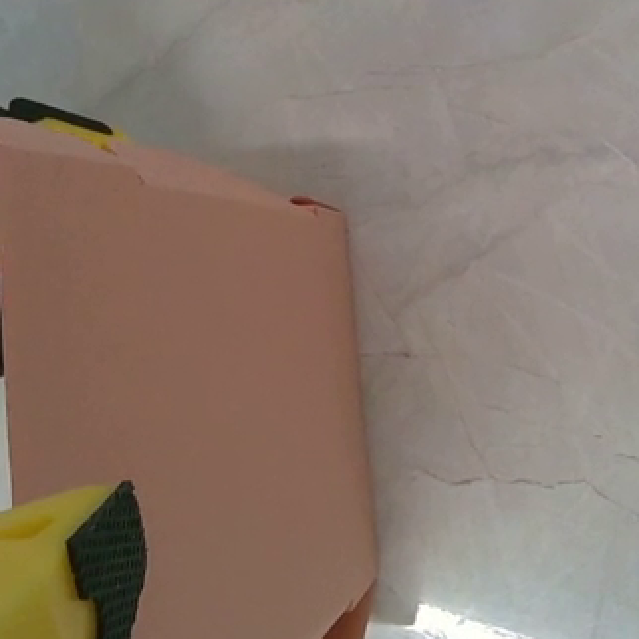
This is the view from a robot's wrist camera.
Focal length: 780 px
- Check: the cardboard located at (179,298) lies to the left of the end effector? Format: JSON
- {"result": true}
